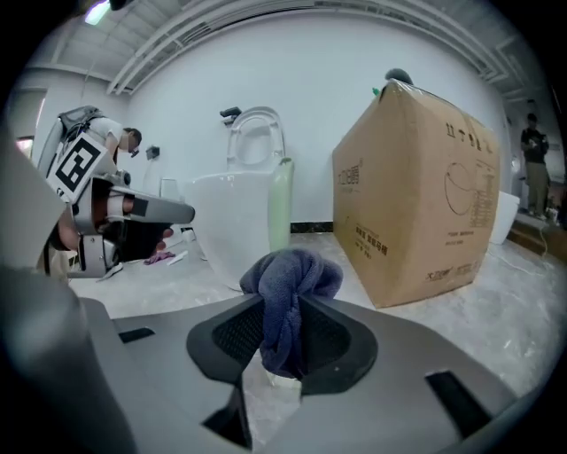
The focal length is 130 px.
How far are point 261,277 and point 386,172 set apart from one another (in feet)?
1.29

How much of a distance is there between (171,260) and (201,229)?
663 mm

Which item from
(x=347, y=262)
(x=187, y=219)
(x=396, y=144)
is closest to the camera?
(x=187, y=219)

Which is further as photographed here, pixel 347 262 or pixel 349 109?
pixel 349 109

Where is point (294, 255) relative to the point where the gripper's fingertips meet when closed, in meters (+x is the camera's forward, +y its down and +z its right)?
(0.005, -0.029, 0.015)

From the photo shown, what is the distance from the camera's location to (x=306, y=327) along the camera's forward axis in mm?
92

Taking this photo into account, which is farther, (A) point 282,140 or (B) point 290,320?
(A) point 282,140

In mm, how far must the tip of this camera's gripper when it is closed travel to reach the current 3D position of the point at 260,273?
20

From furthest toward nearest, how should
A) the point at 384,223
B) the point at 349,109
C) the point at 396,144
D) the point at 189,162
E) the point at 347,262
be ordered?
1. the point at 189,162
2. the point at 349,109
3. the point at 347,262
4. the point at 384,223
5. the point at 396,144

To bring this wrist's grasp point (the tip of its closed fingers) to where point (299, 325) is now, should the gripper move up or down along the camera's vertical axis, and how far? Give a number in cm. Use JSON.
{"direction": "down", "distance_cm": 2.7}

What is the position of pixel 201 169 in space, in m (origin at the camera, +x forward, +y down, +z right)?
(1.093, -0.550, -0.790)

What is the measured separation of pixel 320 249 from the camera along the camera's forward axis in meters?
0.80

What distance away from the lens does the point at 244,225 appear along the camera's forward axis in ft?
1.25

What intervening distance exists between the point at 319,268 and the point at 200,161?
4.694ft

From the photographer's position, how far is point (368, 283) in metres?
0.42

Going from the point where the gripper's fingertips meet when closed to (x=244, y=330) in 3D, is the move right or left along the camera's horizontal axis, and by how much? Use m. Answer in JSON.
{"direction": "left", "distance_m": 0.020}

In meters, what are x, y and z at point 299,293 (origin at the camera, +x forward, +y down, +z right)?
(0.101, 0.053, 0.012)

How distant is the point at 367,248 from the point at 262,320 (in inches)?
18.41

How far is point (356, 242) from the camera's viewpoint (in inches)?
21.40

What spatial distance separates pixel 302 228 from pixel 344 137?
0.73 meters

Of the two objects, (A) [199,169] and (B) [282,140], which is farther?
(A) [199,169]

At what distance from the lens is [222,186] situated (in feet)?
1.05

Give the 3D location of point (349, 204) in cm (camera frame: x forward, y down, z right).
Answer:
(61.4, -11.5, 31.7)

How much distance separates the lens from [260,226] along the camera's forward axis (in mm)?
408

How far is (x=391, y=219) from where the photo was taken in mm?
298

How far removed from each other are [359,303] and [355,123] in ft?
2.24

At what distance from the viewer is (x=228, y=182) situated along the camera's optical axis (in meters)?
0.32
